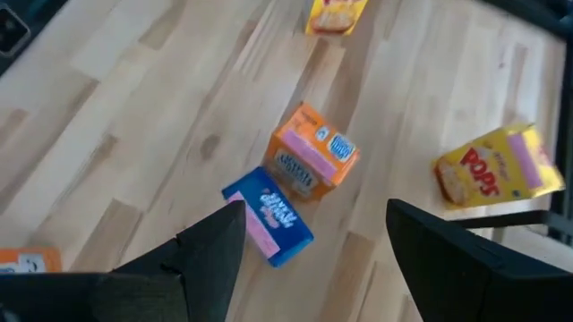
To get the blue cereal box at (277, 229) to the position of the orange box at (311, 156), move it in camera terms 27 millimeters to the right, 56 millimeters up and 25 millimeters forward.
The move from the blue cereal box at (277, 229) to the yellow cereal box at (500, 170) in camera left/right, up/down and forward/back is 231 millimeters to the right, 42 millimeters up and 83 millimeters forward.
